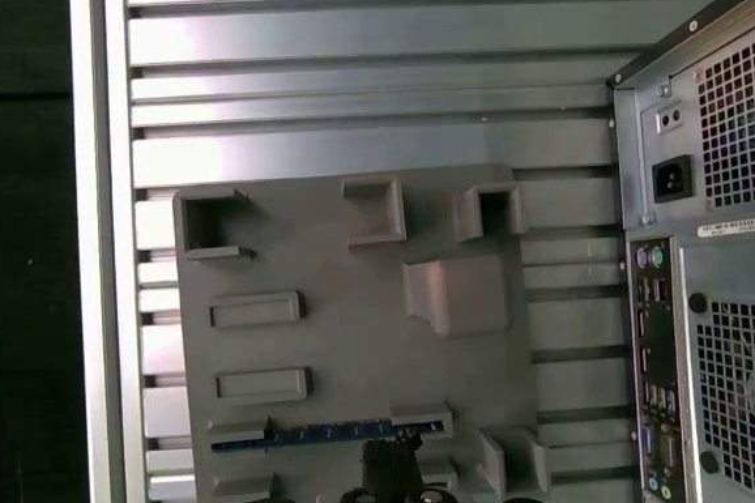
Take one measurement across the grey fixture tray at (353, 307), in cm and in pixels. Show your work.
Physical size ≈ 21.3 cm
Edge pixels: (186, 353), (526, 328)
Size in the image = √((526 − 186)² + (353 − 328)²) = 341 px
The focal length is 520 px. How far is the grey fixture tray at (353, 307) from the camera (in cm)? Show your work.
Depth = focal length × physical size ÷ size in the image = 520 × 21.3 ÷ 341 = 32.5 cm
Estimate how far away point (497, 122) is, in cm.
33.7
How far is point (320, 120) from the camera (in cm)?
33.3
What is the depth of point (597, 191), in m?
0.34
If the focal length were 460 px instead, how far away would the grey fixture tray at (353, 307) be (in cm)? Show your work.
Depth = focal length × physical size ÷ size in the image = 460 × 21.3 ÷ 341 = 28.7 cm
